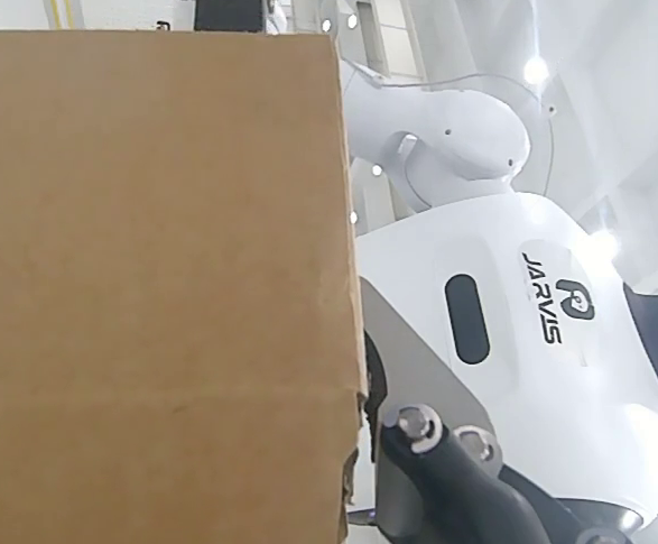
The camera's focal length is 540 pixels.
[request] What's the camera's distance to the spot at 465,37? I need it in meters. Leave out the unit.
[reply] 5.793
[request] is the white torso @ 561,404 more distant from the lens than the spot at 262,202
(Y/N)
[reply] Y.
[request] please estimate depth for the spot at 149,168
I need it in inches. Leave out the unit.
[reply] 3.1
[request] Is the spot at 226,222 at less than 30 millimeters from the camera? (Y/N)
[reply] N.
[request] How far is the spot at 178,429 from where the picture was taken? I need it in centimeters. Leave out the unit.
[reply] 5.8
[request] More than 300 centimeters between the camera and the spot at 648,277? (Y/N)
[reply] Y.
